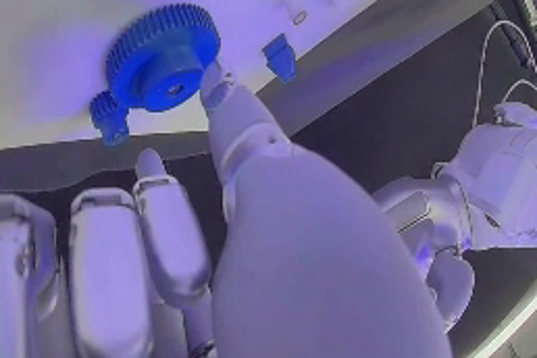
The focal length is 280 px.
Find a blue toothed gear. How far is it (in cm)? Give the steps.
Pixel: (161, 59)
Edges: (119, 102), (207, 14)
Size in the image = √((207 − 119)² + (102 − 14)²) = 124 px
Actual size ≈ 5.6 cm
Distance from the camera = focal length × actual size / size in the image = 280 × 5.6 / 124 = 12.6 cm
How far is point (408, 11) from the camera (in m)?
0.265
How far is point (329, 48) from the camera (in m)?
0.268
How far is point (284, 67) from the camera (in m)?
0.194
